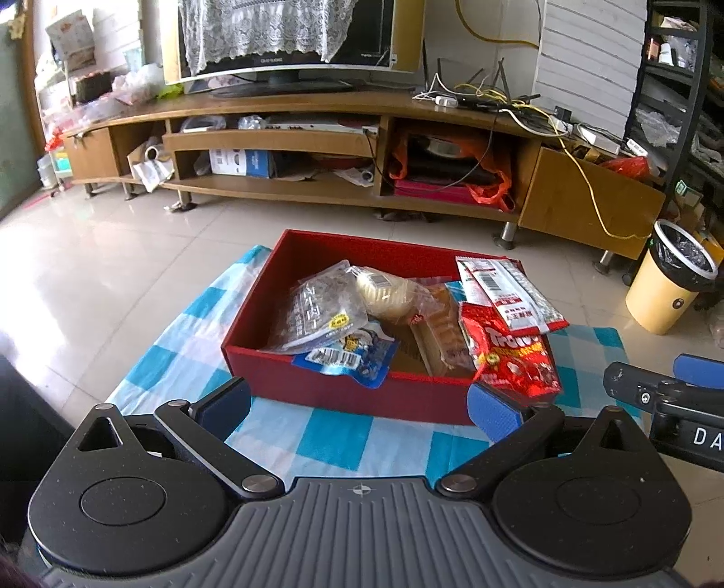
Seen from the camera, the spot at pixel (521,406) lies at a depth of 9.8cm.
Looking through the camera, the spot at pixel (351,329) is about 27.8cm away.
In this image, the depth of the spot at pixel (415,131) is roughly 82.1cm.
The camera sees the spot at pixel (260,416) at a depth of 28.8cm.
The spot at pixel (166,106) sits 90.3cm from the camera.
The estimated distance from the spot at pixel (326,122) to the spot at pixel (351,329) is 72.6cm.
From the viewpoint of this photo, the spot at pixel (326,122) is 79.5cm away.
The spot at pixel (185,301) is at a depth of 77.1cm.
